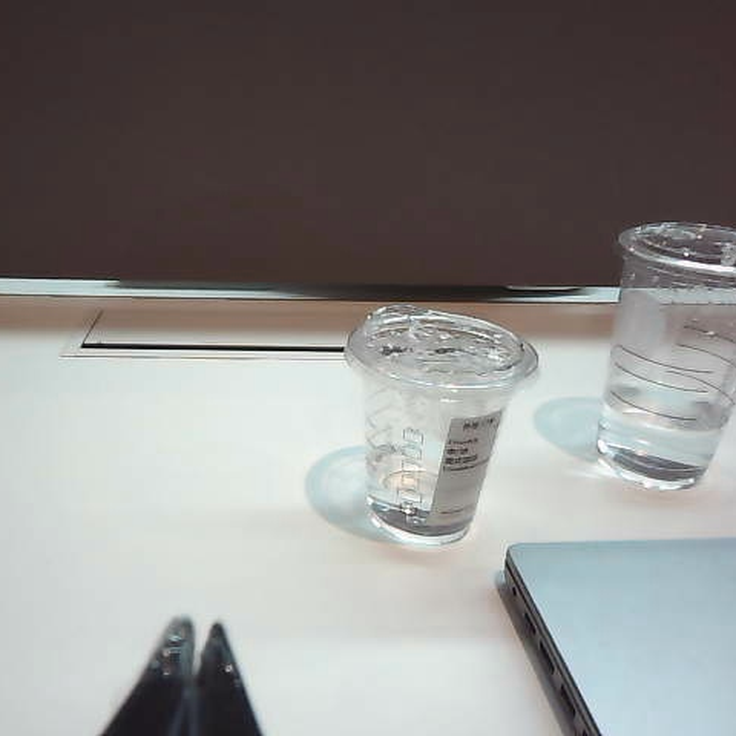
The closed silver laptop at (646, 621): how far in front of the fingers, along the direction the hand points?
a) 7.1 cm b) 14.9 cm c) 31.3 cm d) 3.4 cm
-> b
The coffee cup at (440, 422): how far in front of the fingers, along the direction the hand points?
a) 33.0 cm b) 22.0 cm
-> b
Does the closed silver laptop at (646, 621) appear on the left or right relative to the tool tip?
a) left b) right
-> b
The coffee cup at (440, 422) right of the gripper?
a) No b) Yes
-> b
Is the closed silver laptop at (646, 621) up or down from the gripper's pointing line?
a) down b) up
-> a
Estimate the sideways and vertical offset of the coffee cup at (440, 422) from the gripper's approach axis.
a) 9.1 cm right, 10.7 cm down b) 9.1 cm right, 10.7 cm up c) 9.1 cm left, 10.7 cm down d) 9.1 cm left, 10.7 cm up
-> a
